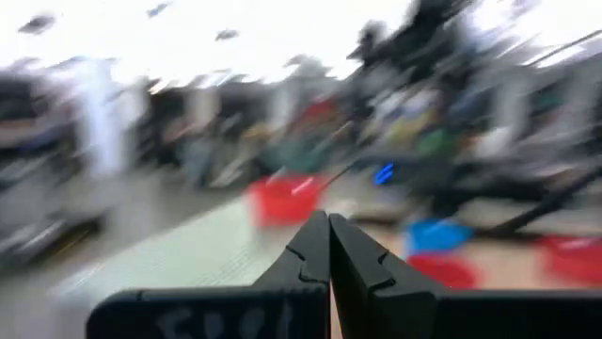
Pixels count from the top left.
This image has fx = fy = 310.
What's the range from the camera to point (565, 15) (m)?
2.564 m
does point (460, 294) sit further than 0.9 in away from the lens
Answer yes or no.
Yes
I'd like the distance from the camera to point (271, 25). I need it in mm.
3193 mm
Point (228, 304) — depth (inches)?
1.4 in
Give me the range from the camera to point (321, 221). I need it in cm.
9.6 cm
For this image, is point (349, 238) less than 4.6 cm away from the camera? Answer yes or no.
No
